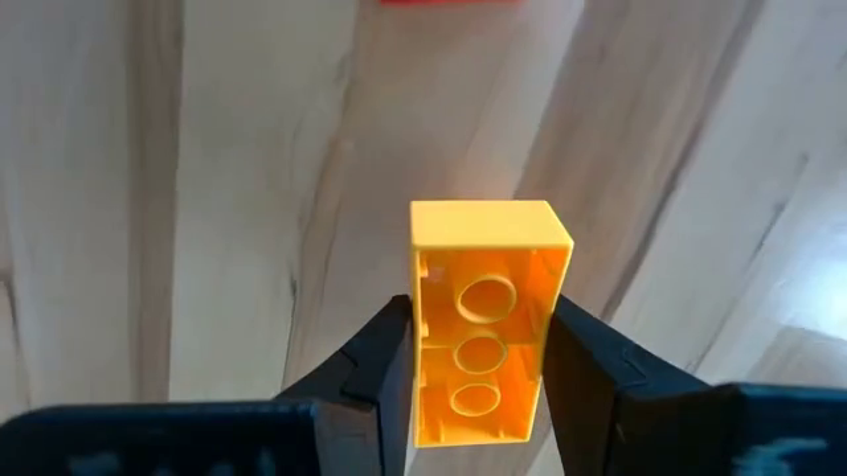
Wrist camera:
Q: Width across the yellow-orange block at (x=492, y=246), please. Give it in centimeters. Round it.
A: Approx. 3 cm.
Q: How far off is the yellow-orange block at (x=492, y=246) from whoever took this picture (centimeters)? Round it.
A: Approx. 8 cm.
